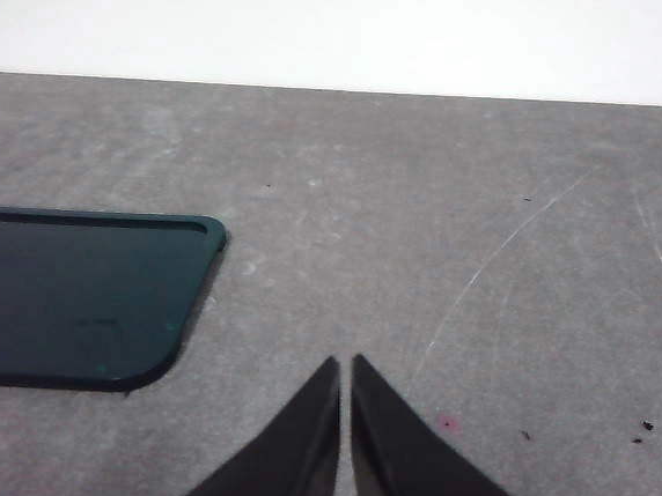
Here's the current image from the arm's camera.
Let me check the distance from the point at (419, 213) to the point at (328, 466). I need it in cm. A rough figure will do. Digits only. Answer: 34
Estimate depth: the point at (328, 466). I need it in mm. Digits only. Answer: 99
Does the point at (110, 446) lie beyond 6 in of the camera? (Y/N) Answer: Y
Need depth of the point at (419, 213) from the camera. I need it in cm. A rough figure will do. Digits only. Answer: 42
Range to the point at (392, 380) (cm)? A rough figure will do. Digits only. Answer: 27
